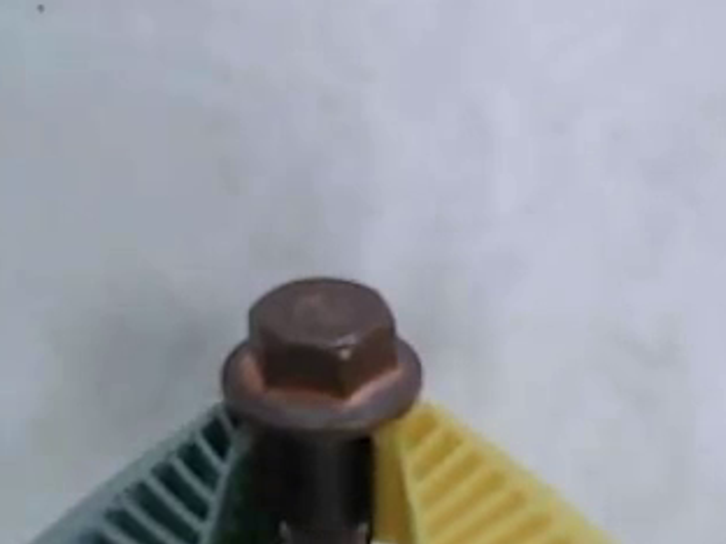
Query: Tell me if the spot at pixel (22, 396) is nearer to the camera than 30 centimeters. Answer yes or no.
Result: yes
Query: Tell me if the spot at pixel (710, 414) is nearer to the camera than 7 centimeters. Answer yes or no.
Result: no
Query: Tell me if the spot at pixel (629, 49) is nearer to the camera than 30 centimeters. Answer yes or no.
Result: yes
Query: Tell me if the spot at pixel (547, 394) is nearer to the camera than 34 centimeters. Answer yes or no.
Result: yes
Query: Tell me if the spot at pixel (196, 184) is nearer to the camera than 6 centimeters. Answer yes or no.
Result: no
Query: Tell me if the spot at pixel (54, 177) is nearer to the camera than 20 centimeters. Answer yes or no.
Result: yes
